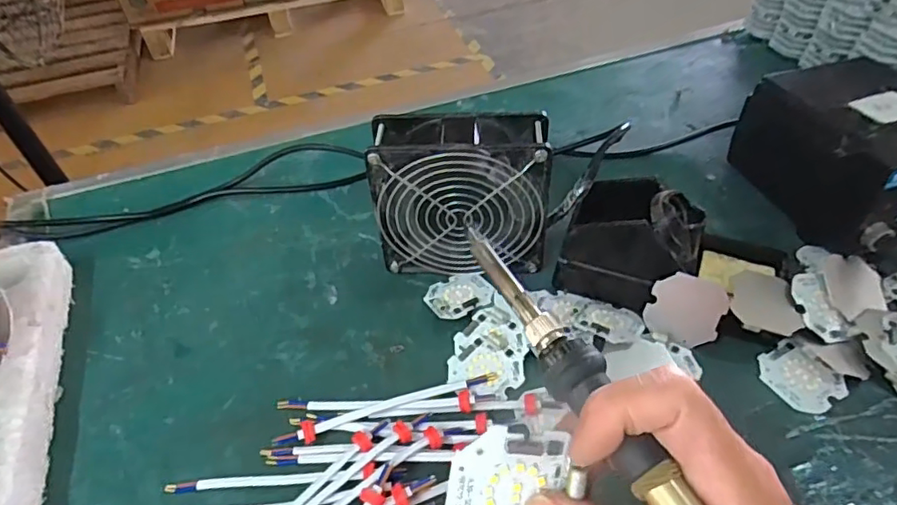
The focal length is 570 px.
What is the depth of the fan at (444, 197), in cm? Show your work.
Edge pixels: (366, 174), (551, 174)
Real span: about 13.2 cm
Span in the image = 551 - 366 = 185 px
Depth = focal length * real span / span in the image = 570 * 13.2 / 185 = 40.7 cm
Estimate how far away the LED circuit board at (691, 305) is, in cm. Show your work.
Edge pixels: (655, 282), (726, 313)
Real span: about 5.2 cm
Span in the image = sqrt((726 - 655)^2 + (313 - 282)^2) = 77 px
Depth = focal length * real span / span in the image = 570 * 5.2 / 77 = 38.5 cm
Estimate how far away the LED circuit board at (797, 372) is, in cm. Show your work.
Edge pixels: (758, 355), (831, 408)
Real span: about 5.7 cm
Span in the image = sqrt((831 - 758)^2 + (408 - 355)^2) = 90 px
Depth = focal length * real span / span in the image = 570 * 5.7 / 90 = 36.1 cm
